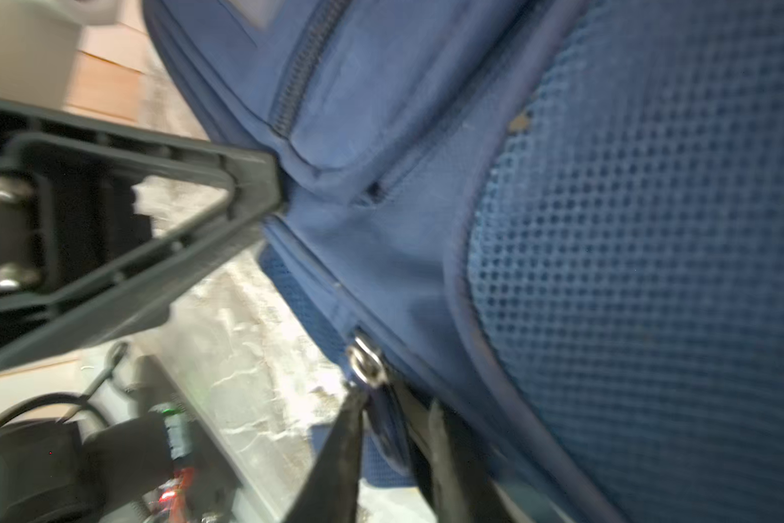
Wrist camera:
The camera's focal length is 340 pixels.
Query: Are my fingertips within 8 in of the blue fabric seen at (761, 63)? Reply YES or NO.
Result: YES
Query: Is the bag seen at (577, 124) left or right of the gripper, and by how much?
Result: Best guess: 3.0 cm to the right.
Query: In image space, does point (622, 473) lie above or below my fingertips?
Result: Point (622, 473) appears below the fingertips in the image.
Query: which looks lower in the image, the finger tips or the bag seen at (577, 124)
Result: In the image, the finger tips appear lower than the bag seen at (577, 124).
